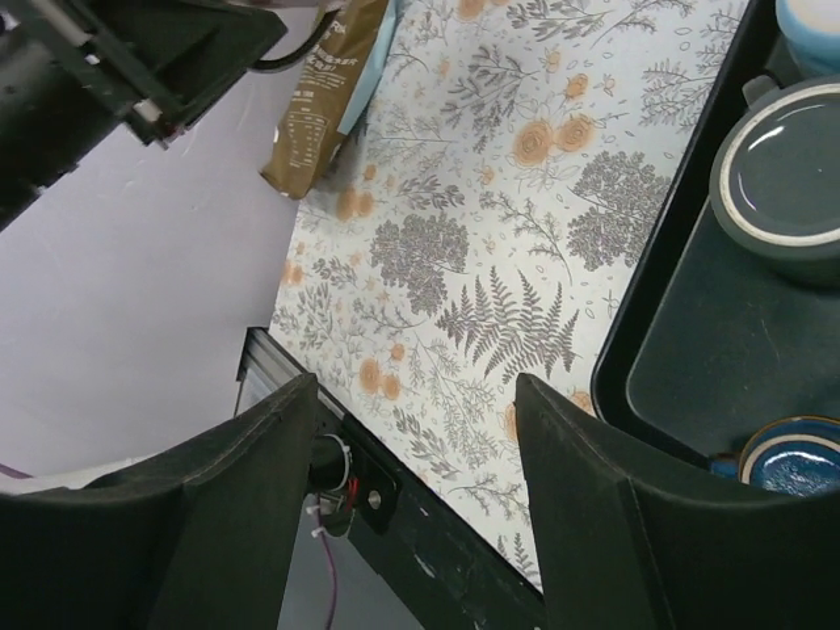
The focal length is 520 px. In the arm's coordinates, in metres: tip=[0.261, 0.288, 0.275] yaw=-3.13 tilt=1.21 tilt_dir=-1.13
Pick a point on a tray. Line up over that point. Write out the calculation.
Tray: at (696, 381)
Where the gripper would land: (728, 391)
Error right in the picture ≈ -0.018 m
Error up in the picture ≈ 0.006 m
Picture right, in the arm's axes = (cos(yaw), sin(yaw)) = (cos(-3.13), sin(-3.13)) = (-1.000, -0.012)
Picture up, in the arm's axes = (-sin(yaw), cos(yaw)) = (0.012, -1.000)
Move = error right × picture right + error up × picture up = -0.018 × (-1.000, -0.012) + 0.006 × (0.012, -1.000) = (0.018, -0.006) m
Target = tip + move = (0.261, 0.288) + (0.018, -0.006) = (0.279, 0.282) m
Distance to move = √(0.018² + (-0.006)²) = 0.019 m
Lined up before the move (within 0.02 m)? 0.019 < 0.02, so yes
